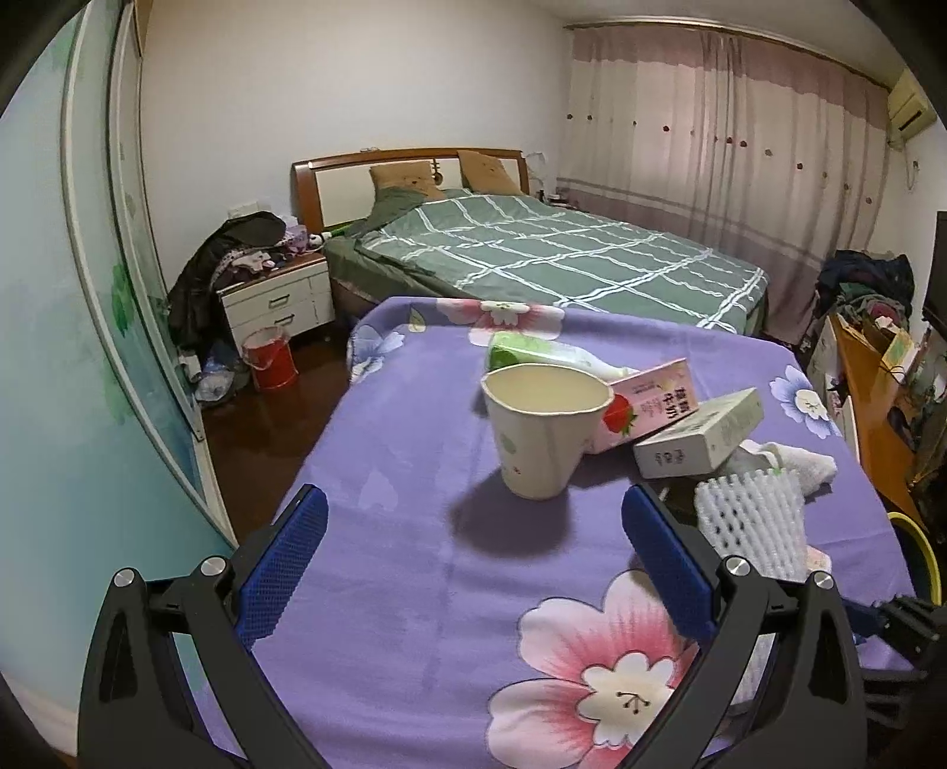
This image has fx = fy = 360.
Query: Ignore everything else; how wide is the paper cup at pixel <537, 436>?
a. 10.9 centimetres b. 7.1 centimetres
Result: b
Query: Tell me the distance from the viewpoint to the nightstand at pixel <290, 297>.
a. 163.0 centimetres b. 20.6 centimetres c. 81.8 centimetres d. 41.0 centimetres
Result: a
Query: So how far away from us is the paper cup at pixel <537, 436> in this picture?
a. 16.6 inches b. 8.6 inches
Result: b
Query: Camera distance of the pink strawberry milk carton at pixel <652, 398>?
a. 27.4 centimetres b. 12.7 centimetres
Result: a
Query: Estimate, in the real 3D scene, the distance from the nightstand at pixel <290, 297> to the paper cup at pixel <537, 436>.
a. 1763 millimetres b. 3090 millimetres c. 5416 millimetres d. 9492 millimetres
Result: a
